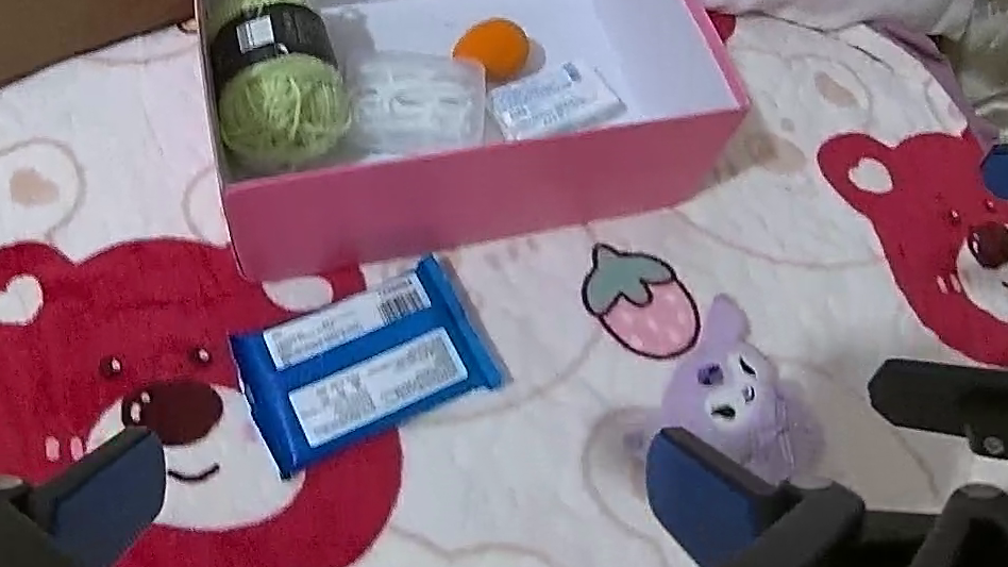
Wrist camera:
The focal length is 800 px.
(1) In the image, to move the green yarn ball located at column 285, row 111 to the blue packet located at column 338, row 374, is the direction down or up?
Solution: Down.
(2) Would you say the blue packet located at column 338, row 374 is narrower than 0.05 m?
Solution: Nope.
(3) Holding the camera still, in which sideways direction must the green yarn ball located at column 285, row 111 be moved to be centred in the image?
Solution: Right.
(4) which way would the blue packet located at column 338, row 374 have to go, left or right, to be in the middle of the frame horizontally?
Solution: Right.
